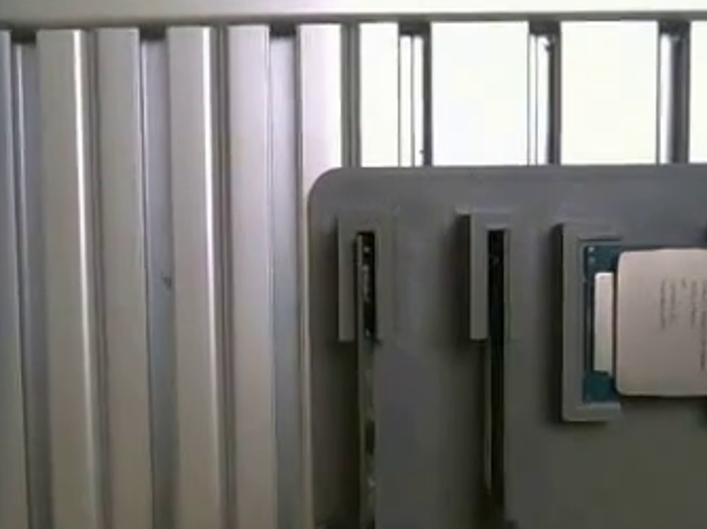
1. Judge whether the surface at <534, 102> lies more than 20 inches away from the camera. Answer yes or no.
no
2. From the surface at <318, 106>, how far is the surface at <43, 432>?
It's about 5.3 inches.
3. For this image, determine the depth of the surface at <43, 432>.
About 10.3 inches.
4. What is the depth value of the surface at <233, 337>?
Somewhere near 10.3 inches.
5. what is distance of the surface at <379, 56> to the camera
10.3 inches.
